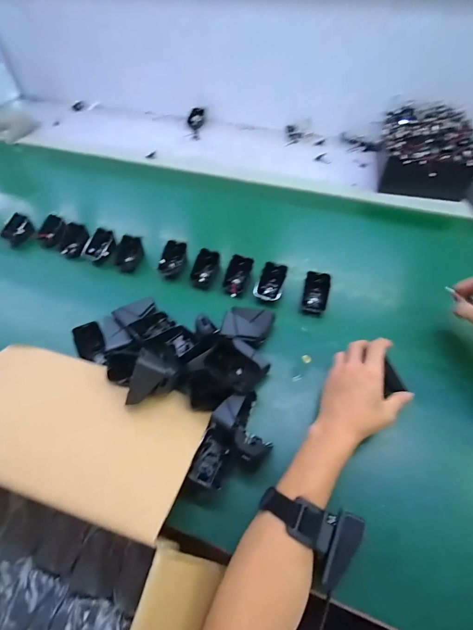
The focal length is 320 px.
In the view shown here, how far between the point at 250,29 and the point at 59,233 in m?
1.069

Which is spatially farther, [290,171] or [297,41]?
[297,41]

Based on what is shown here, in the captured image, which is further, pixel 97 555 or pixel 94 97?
pixel 94 97

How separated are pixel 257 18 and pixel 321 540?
59.10 inches

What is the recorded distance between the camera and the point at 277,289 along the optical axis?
1.780 ft

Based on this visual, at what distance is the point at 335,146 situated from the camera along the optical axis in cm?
87.1

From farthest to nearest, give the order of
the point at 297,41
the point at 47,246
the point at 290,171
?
1. the point at 297,41
2. the point at 290,171
3. the point at 47,246

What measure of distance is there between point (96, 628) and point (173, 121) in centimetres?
112.7

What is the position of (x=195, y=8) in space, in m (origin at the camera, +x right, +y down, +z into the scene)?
(-0.147, -1.110, 1.140)

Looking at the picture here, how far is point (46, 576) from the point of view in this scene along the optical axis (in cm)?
38.0

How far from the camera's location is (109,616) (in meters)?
0.363

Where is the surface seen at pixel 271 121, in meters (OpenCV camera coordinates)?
(0.141, -0.783, 1.271)

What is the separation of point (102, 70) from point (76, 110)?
32.8cm

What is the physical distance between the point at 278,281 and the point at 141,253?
10.80 inches

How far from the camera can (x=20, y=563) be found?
39.1cm

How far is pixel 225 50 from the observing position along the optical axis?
119.2cm

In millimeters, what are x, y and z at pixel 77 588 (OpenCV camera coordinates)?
(-189, 324, 374)

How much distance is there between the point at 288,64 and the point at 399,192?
2.622 feet

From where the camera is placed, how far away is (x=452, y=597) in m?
0.411

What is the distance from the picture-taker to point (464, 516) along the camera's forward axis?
40.9cm

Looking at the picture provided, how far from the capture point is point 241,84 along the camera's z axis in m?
1.235

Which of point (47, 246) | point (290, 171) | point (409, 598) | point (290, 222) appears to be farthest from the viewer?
point (290, 171)

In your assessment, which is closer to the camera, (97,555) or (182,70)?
(97,555)
